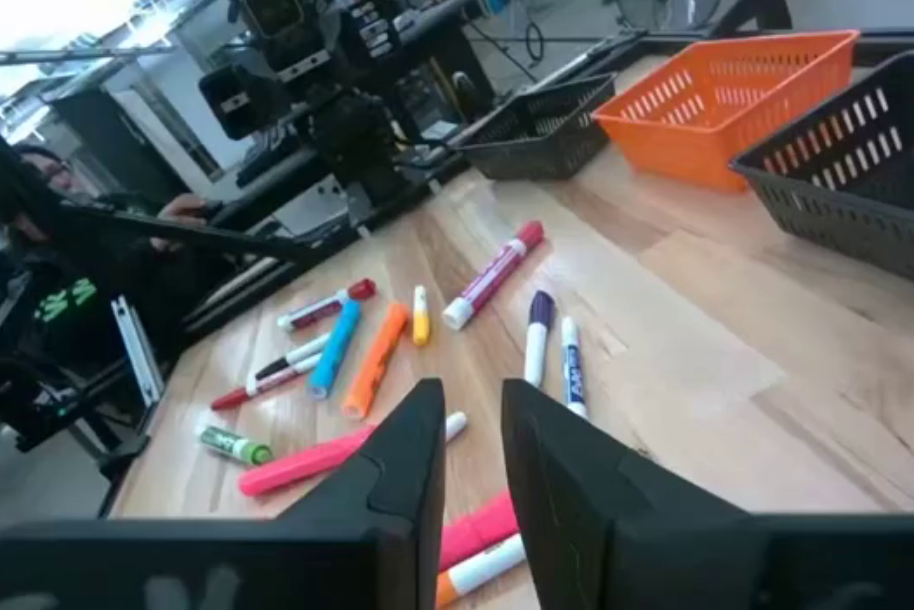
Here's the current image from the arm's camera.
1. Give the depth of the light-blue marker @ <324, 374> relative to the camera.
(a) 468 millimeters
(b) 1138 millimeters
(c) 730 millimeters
(a)
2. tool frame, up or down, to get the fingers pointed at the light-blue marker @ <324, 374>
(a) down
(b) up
(a)
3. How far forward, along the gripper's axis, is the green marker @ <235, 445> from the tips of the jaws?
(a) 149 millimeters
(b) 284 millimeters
(b)
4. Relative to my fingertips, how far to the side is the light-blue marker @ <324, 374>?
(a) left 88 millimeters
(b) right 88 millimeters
(a)
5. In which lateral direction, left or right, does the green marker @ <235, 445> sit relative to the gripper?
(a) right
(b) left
(b)
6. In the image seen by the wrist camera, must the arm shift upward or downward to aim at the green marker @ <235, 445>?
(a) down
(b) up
(a)
